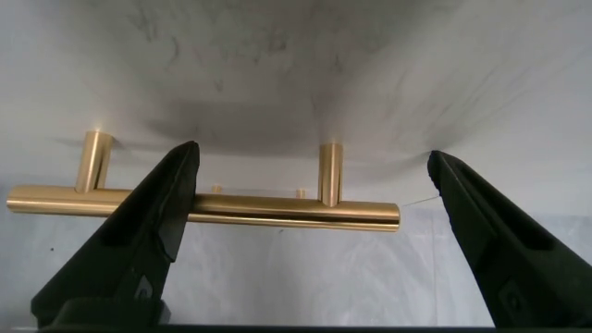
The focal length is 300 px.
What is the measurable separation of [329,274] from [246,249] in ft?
0.485

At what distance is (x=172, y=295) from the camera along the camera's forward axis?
0.480 metres

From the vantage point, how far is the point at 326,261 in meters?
0.516

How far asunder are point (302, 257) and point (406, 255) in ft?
0.608

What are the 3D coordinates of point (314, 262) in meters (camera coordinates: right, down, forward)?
(0.032, 0.164, 0.514)

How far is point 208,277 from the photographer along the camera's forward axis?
49.4cm

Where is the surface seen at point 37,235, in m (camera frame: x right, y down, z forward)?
(-0.431, 0.115, 0.492)

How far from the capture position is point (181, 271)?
1.605 feet

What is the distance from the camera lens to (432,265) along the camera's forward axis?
1.730 feet

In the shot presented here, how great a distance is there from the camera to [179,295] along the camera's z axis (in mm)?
482

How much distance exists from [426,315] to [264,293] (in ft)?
0.914

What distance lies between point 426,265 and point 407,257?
37 mm

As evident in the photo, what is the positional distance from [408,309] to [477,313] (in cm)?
12.4

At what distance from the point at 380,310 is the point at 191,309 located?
31.1 cm

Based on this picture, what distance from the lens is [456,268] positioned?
52.9cm

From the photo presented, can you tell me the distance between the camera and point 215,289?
491 millimetres

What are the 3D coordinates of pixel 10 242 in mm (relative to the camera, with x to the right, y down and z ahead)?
(-473, 127, 490)

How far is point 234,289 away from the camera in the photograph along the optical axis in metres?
0.494
